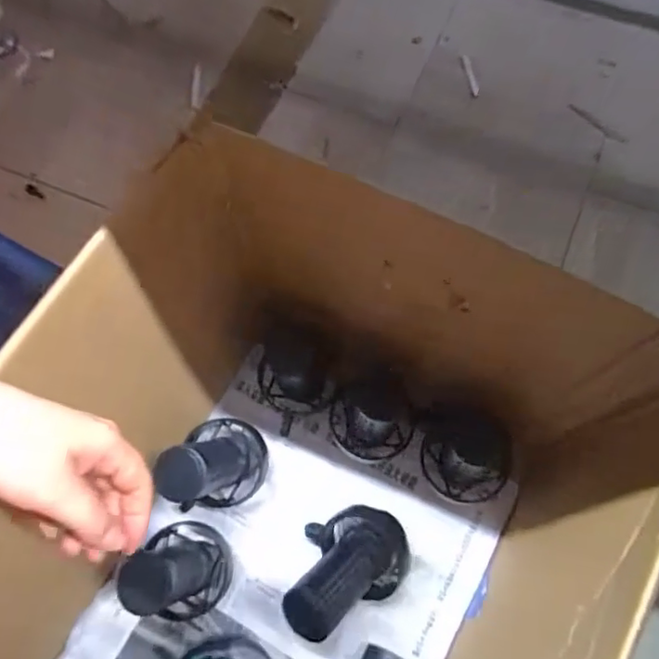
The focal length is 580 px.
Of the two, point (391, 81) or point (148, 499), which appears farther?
point (391, 81)

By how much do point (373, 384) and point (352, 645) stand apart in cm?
29.3

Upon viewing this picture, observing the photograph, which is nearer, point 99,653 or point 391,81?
point 99,653

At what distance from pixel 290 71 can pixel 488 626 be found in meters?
0.84

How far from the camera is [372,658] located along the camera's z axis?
0.60 m

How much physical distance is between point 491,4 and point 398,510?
2.602 feet

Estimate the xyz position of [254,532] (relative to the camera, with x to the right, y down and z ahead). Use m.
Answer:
(-0.090, 0.244, 0.696)

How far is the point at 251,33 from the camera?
100.8cm

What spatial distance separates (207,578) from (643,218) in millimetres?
767

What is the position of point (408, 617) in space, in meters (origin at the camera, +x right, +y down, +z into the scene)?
(0.089, 0.323, 0.648)

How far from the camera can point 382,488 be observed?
0.70 m

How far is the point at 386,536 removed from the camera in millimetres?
619

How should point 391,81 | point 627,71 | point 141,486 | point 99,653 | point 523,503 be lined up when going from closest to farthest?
point 141,486 → point 523,503 → point 99,653 → point 627,71 → point 391,81

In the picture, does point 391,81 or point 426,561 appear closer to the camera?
point 426,561

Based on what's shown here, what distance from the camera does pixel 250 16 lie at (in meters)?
1.01

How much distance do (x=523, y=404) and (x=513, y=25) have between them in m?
0.62

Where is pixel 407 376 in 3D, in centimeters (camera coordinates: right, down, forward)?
(9.0, 5.5, 67.2)

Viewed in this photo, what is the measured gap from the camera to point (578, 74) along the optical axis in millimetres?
831

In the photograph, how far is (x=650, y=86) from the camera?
78.0 cm

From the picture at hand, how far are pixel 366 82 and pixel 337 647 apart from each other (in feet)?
2.87

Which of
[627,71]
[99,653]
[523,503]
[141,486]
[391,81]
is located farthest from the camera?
[391,81]

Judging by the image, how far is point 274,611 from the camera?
2.165ft

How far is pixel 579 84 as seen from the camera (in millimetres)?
828
